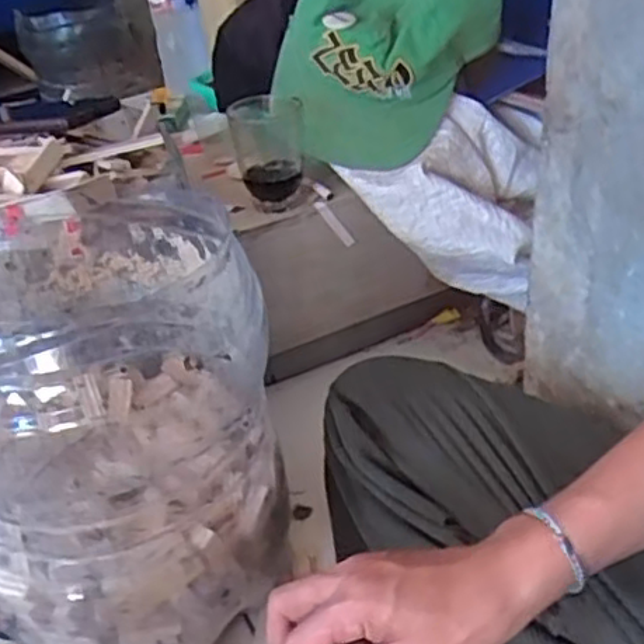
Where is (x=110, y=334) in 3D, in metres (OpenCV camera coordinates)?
(-0.179, 0.011, 0.657)

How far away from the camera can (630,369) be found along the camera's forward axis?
64.0cm

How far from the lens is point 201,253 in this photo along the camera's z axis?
613 millimetres

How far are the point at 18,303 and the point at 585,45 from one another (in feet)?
1.54

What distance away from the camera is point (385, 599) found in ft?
1.32

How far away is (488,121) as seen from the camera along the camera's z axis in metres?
0.79

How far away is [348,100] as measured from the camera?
29.41 inches

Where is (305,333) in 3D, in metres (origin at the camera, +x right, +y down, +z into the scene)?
(-0.018, 0.012, 0.827)

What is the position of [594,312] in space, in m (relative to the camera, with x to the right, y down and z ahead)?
(0.226, -0.008, 0.658)

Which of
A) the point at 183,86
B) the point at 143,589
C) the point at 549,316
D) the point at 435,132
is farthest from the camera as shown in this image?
the point at 183,86

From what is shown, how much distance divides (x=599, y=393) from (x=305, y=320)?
298 mm

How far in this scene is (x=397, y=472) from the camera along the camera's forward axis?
0.57m

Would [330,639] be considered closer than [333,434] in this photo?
Yes

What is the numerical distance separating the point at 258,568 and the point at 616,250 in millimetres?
362

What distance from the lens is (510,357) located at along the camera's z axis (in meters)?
0.85

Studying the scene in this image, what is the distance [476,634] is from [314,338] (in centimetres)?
47.0

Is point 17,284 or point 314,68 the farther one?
point 314,68

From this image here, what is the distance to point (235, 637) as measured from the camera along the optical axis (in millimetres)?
596

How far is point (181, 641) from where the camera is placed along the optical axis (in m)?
0.53

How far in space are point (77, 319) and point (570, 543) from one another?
1.385ft

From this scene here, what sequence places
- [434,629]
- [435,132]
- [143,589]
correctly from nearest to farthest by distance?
1. [434,629]
2. [143,589]
3. [435,132]

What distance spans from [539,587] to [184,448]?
11.10 inches

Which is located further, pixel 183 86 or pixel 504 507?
pixel 183 86
